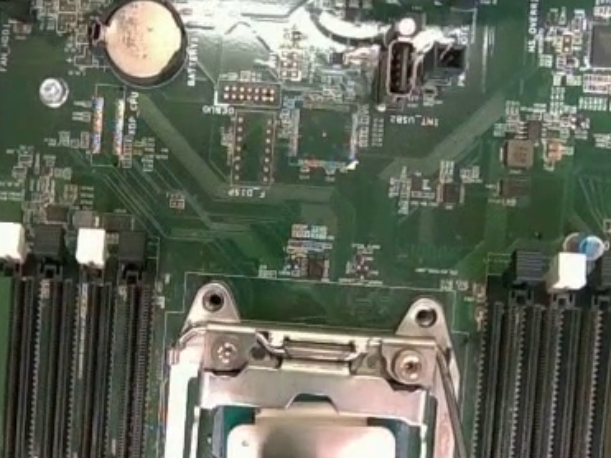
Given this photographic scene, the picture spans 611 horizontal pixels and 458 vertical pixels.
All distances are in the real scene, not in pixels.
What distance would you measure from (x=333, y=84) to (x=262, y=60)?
0.065 feet

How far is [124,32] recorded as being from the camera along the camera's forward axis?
16.6 cm

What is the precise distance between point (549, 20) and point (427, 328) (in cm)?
8.7

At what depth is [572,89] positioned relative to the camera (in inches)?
7.08

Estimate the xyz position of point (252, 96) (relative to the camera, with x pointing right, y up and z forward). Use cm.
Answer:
(-1.4, 3.5, 17.3)

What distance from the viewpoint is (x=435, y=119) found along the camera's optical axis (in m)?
0.18

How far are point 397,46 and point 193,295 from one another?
3.19 inches

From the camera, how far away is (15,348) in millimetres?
163

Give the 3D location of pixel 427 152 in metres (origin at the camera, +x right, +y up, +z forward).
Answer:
(0.032, 0.020, 0.176)

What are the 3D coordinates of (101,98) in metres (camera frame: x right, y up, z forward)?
(-0.054, 0.035, 0.170)

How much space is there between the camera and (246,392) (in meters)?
0.16

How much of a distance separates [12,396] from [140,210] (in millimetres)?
59

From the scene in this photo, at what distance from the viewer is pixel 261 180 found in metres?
0.17

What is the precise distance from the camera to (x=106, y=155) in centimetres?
17.0

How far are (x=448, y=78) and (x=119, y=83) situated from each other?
8.6cm

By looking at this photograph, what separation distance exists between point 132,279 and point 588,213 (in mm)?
120

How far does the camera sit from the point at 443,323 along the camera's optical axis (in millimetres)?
174

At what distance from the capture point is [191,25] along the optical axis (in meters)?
0.17
